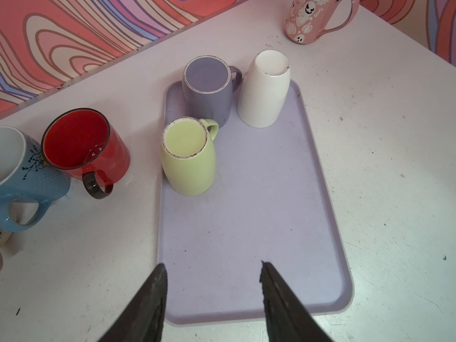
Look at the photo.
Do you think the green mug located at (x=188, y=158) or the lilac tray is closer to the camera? the green mug
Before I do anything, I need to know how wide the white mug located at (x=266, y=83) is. 2.8 inches
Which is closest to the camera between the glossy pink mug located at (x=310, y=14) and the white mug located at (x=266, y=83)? the white mug
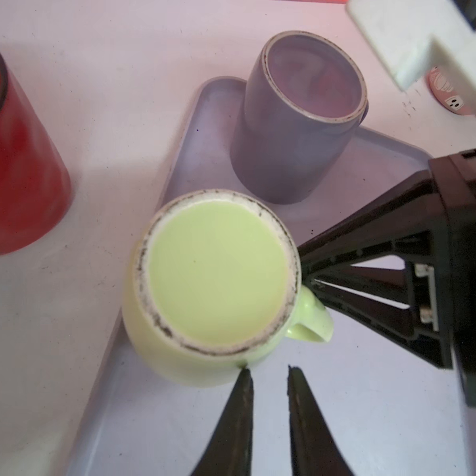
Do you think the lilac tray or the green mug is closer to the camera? the green mug
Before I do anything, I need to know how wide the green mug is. 2.6 inches
